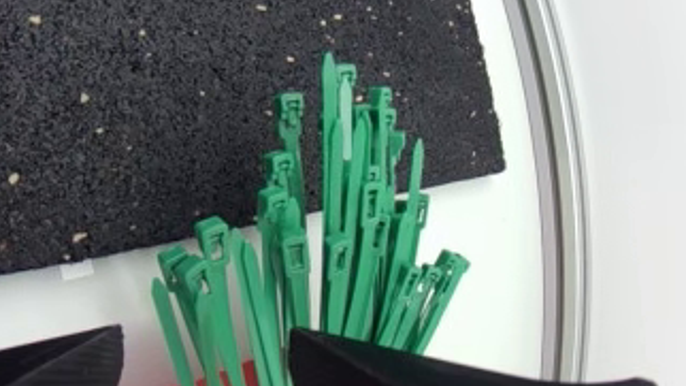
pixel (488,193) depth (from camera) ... 14.9 inches.
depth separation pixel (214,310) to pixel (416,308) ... 2.2 inches.
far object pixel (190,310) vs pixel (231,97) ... Pixel (231,97).
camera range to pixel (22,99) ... 6.5 inches.
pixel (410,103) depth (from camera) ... 12.0 inches.
